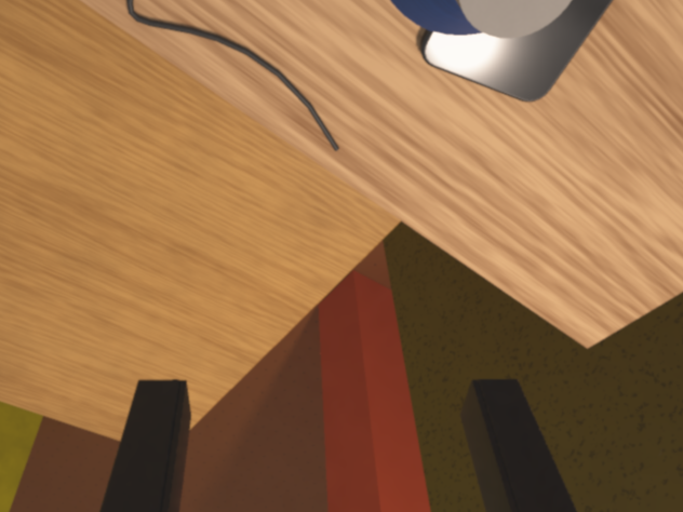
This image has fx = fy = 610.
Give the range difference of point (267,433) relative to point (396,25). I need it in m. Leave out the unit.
1.709

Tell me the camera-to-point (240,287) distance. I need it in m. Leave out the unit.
0.417

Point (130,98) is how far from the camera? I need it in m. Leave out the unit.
0.320

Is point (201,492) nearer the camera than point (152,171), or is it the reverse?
point (152,171)

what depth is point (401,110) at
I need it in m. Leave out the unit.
0.334

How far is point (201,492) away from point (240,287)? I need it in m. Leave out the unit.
2.066

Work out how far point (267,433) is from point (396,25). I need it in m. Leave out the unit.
1.867

